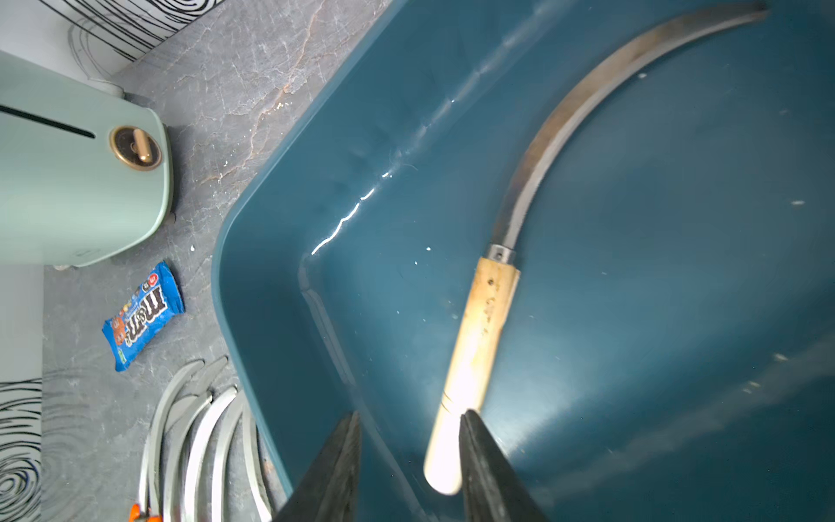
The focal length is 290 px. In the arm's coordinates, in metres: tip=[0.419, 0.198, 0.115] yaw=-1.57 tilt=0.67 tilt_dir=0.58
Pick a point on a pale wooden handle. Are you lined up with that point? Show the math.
Pale wooden handle: at (479, 344)
Where the gripper would land if lowered straight down: (463, 371)
Offset right in the image ≈ 0.008 m
Offset up in the image ≈ 0.014 m
Image right, in the arm's axes = (cos(yaw), sin(yaw)) = (cos(-1.57), sin(-1.57)) = (0.001, -1.000)
Image up, in the arm's axes = (-sin(yaw), cos(yaw)) = (1.000, 0.001)
Move = offset right * image right + offset up * image up = 0.008 * (0.001, -1.000) + 0.014 * (1.000, 0.001) = (0.014, -0.008) m
Target = tip + move = (0.419, 0.198) + (0.014, -0.008) = (0.433, 0.190) m
Distance to move = sqrt(0.014^2 + (-0.008)^2) = 0.016 m
Lined up (within 0.02 m)? 0.016 < 0.02, so yes
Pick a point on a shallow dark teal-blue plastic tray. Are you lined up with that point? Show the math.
Shallow dark teal-blue plastic tray: at (677, 271)
Where the gripper would land if lowered straight down: (463, 371)
Offset right in the image ≈ 0.103 m
Offset up in the image ≈ 0.051 m
Image right, in the arm's axes = (cos(yaw), sin(yaw)) = (cos(-1.57), sin(-1.57)) = (0.001, -1.000)
Image up, in the arm's axes = (-sin(yaw), cos(yaw)) = (1.000, 0.001)
Move = offset right * image right + offset up * image up = 0.103 * (0.001, -1.000) + 0.051 * (1.000, 0.001) = (0.051, -0.103) m
Target = tip + move = (0.419, 0.198) + (0.051, -0.103) = (0.470, 0.095) m
Distance to move = sqrt(0.051^2 + (-0.103)^2) = 0.115 m
Lined up (within 0.02 m)? 0.115 >= 0.02, so no
